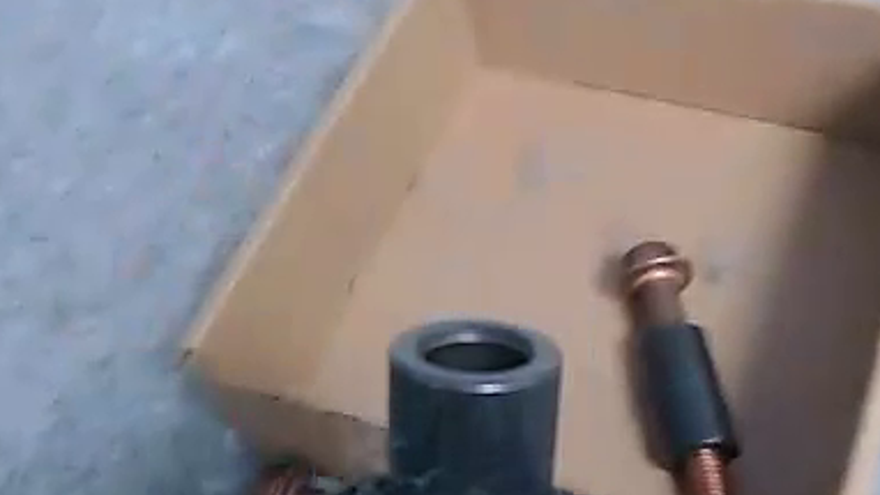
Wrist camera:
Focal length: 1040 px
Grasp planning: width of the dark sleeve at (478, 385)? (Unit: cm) 1.8 cm
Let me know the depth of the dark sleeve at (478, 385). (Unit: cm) 10.3 cm
